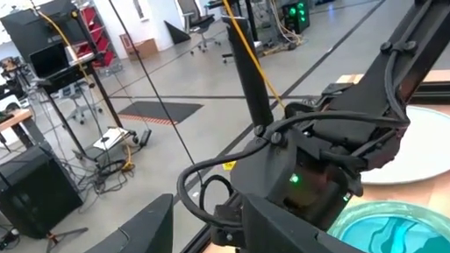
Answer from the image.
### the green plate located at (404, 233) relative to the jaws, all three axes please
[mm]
Right by 285 millimetres, down by 167 millimetres, forward by 228 millimetres

